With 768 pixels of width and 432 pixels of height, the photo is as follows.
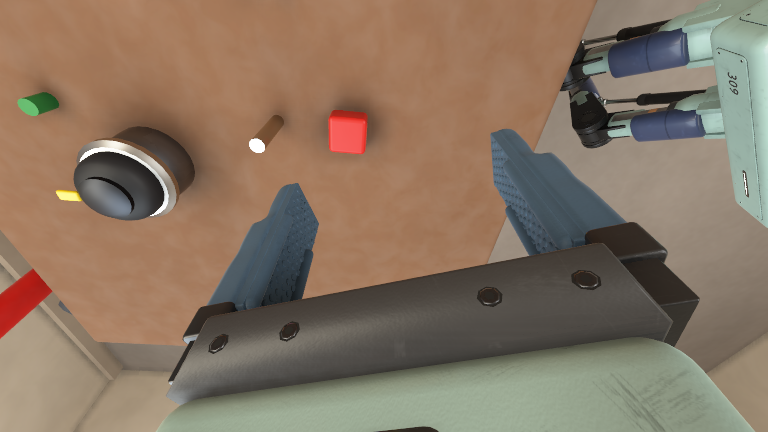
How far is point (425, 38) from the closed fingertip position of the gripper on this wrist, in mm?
289

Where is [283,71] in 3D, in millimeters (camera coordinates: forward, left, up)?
(381, 128, 183)

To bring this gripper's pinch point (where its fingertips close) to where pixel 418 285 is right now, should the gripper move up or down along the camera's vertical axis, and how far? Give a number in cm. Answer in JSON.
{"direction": "down", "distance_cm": 3.2}

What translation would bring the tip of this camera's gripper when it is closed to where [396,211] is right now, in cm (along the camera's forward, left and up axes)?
(35.9, -1.5, -0.9)

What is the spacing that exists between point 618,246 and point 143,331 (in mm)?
944

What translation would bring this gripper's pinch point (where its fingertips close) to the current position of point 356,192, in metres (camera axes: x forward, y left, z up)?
(0.337, 0.051, 0.021)

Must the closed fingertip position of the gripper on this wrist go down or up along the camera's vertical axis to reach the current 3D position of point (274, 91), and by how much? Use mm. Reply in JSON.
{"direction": "up", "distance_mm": 147}

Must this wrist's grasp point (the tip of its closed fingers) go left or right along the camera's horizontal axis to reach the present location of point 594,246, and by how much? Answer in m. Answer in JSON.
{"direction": "right", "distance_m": 0.037}

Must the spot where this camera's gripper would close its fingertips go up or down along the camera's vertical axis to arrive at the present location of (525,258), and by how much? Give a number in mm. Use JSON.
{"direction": "down", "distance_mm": 26}

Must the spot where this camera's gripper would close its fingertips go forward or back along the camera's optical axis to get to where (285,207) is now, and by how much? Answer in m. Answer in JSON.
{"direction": "back", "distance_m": 0.019}

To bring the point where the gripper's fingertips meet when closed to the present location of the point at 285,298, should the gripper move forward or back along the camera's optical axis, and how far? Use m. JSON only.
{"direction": "back", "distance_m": 0.037}

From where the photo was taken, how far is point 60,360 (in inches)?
76.57

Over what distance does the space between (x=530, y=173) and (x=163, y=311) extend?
0.820m

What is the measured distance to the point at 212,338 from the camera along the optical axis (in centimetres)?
7.1

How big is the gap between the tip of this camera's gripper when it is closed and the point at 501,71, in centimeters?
31.8

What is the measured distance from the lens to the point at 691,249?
1656 millimetres

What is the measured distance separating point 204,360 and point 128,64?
0.473m

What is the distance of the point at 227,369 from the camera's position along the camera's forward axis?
6.3cm

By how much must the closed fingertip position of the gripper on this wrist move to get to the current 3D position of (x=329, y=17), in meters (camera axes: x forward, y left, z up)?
(0.195, 0.069, 0.213)

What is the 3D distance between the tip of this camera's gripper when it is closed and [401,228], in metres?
0.384
